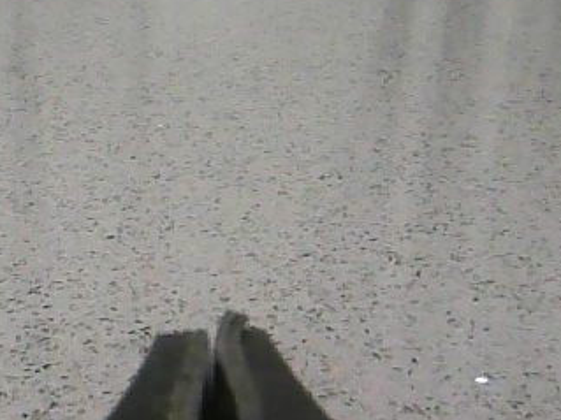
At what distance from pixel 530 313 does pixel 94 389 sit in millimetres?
127

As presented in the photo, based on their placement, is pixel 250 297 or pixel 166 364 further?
pixel 250 297

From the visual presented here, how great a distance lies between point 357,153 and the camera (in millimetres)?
359

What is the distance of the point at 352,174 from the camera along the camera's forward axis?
341 mm

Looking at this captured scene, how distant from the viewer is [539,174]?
1.122 feet

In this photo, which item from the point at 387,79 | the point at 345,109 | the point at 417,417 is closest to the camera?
the point at 417,417

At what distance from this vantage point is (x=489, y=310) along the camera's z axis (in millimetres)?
261

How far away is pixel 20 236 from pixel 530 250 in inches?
6.76

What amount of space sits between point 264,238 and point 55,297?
0.244 ft

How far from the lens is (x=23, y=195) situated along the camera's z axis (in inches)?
12.65

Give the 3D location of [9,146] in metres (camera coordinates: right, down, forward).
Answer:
(-0.116, -0.027, 0.362)

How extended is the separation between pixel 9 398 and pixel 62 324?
0.109 feet

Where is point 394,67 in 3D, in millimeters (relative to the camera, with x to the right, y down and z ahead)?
(59, -74, 455)

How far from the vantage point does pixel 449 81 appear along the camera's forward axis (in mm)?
436

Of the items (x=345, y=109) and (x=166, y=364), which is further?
(x=345, y=109)

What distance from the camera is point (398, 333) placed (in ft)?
0.821

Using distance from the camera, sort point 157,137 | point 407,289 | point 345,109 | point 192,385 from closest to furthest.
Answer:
point 192,385 < point 407,289 < point 157,137 < point 345,109

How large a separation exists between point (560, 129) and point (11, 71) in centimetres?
27.4

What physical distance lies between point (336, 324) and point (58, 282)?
88 mm

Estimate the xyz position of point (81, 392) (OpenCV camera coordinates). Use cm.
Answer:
(-5.2, 4.8, 22.4)

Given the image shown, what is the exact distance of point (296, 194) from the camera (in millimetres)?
325

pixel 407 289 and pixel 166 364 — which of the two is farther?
pixel 407 289

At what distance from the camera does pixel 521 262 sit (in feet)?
0.934
